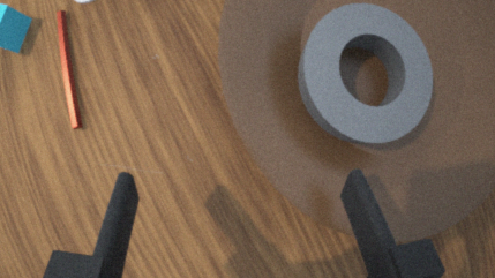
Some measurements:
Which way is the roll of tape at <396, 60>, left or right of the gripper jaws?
right
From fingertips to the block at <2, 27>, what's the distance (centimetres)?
17.4
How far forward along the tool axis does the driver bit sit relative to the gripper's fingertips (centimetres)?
7.0
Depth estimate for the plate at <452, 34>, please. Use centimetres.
12.5
